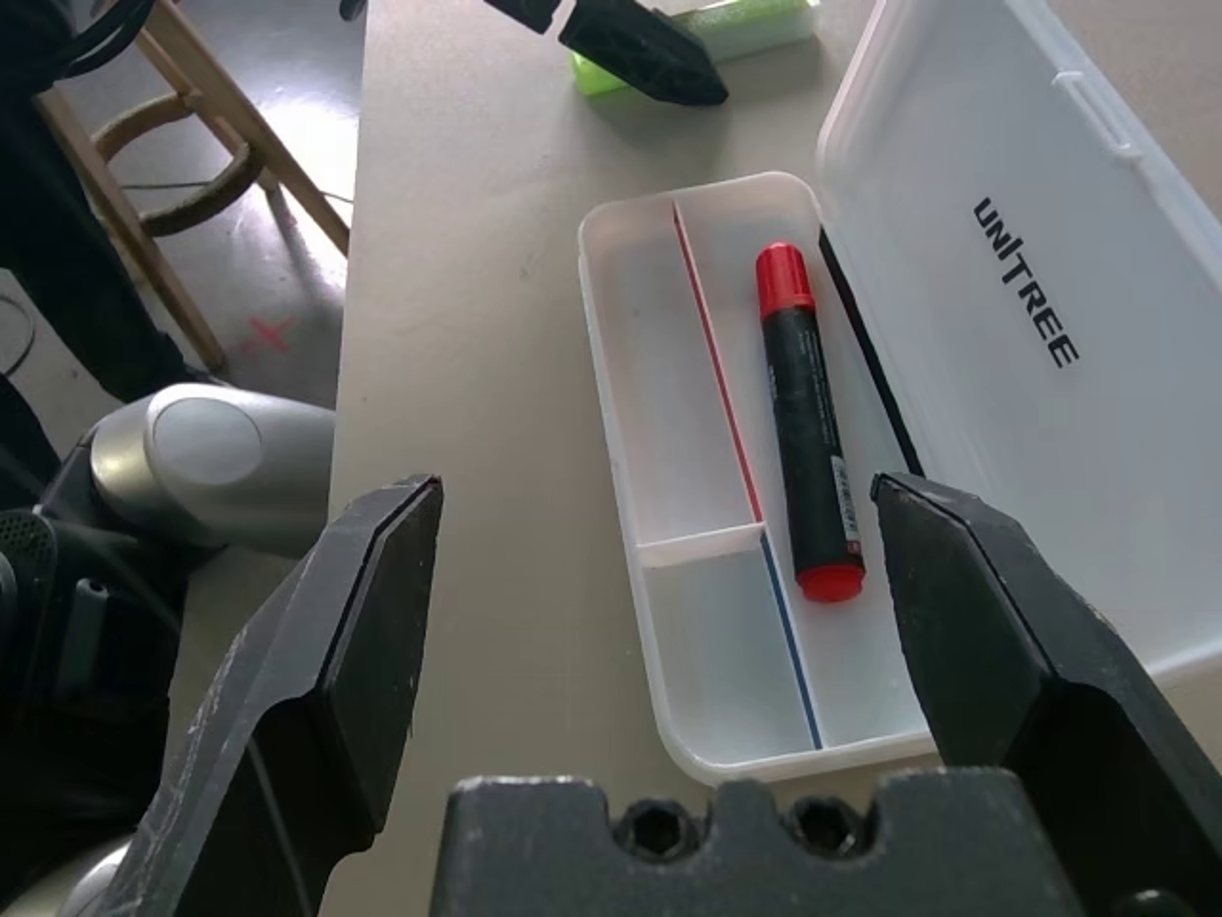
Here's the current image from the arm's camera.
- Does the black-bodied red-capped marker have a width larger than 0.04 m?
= No.
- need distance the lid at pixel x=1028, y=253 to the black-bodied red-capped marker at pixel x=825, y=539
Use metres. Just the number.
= 0.085
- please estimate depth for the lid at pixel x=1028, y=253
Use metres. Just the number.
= 0.173
